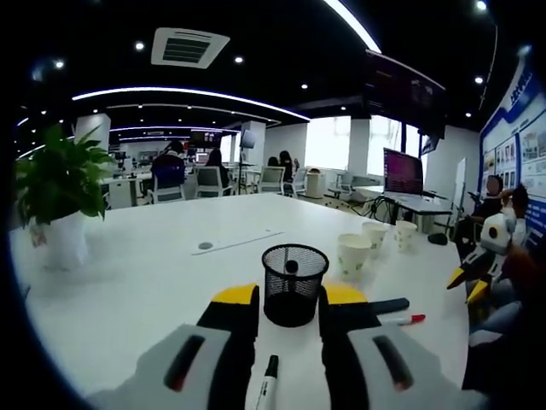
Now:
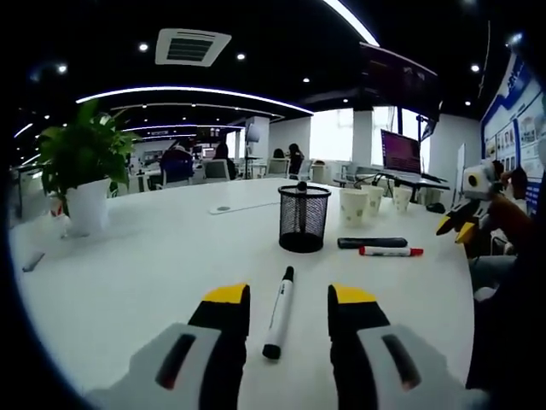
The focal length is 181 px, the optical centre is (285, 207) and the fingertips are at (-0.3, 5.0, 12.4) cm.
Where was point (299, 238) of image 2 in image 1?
[287, 303]
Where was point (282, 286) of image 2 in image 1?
[265, 385]
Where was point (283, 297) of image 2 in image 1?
[265, 401]
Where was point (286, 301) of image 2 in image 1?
[267, 407]
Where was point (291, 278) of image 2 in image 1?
[275, 373]
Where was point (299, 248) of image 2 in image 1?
[287, 321]
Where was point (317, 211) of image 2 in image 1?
[309, 290]
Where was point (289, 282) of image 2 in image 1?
[272, 379]
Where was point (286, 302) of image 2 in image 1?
[267, 408]
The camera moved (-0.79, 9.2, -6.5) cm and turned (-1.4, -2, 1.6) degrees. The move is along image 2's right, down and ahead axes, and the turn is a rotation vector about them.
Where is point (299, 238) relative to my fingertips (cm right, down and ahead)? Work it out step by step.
Match in image 1: (287, 303)
Lens distortion: too large to triangulate
Estimated depth ≈ 28.7 cm
Right of the camera = (x - centre x) · depth / focal length = (299 - 285) · 28.7 / 181 = 2.2 cm
Down from the camera = (y - centre y) · depth / focal length = (238 - 207) · 28.7 / 181 = 4.9 cm
From the fingertips = (right, down, depth) - fingertips = (2.2, 4.9, 28.7) - (-0.3, 5.0, 12.4) = (2.5, -0.1, 16.3) cm
If I closed now, would that point be between the fingertips? no
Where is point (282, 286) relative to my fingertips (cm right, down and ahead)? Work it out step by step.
Match in image 1: (265, 385)
Lens distortion: too large to triangulate
Estimated depth ≈ 19.0 cm
Right of the camera ≈ -0.3 cm
Down from the camera ≈ 8.9 cm
From the fingertips = (right, down, depth) - fingertips = (-0.3, 8.9, 19.0) - (-0.3, 5.0, 12.4) = (0.0, 3.9, 6.6) cm
If I closed now, would that point be between the fingertips? no
